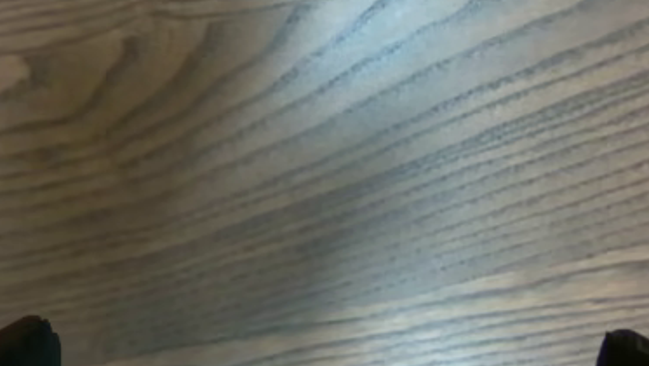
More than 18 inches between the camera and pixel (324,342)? No.
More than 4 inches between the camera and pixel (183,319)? Yes.
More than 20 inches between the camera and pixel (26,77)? No.
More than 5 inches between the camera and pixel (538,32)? Yes.
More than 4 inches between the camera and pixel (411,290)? Yes.
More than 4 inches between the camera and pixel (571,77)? Yes.
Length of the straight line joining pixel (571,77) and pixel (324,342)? 5.6 inches.
